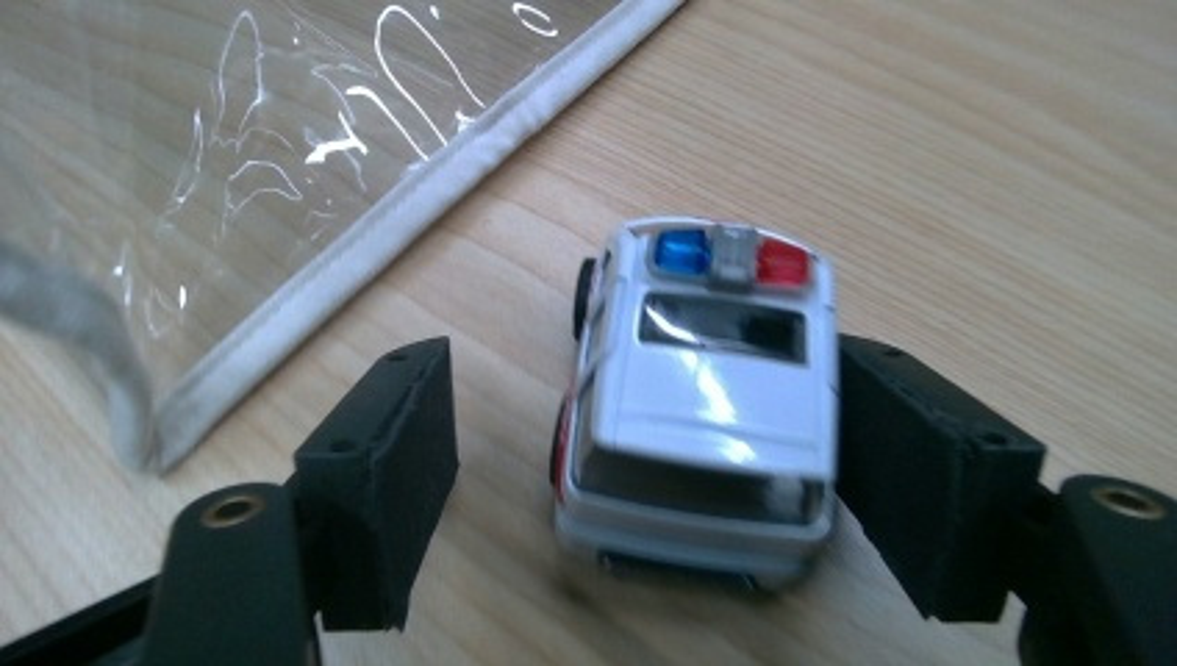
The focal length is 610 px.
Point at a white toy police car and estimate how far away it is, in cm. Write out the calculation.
Location: (703, 403)
Edge pixels: (680, 565), (735, 225)
Size in the image = √((735 - 680)² + (565 - 225)²) = 344 px
True size ≈ 5.1 cm
Distance from the camera = focal length · true size / size in the image = 610 · 5.1 / 344 = 9.0 cm
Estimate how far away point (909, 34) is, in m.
0.170
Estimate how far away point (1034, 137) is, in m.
0.151
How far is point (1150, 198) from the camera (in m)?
0.141
